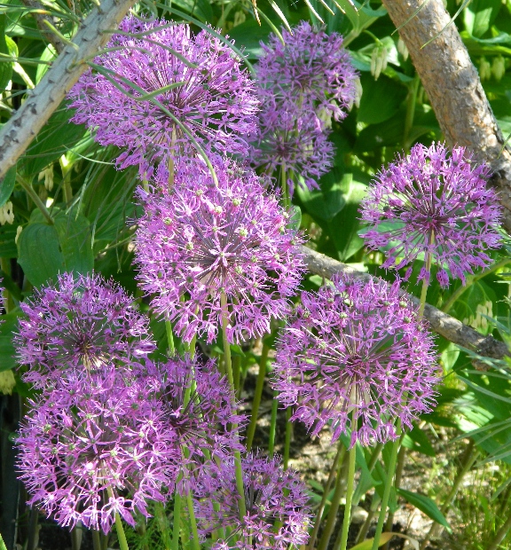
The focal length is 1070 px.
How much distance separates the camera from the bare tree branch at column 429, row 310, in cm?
Roughly 65.8 centimeters.
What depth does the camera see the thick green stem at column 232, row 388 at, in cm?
Around 56.9 centimeters.
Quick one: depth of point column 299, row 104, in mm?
Roughly 720 millimeters from the viewpoint.
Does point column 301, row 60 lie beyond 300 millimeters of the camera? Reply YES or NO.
YES.
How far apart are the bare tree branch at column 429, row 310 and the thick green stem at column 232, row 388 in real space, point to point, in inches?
Straight line: 6.0 inches.
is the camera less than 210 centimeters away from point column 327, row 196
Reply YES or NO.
YES.
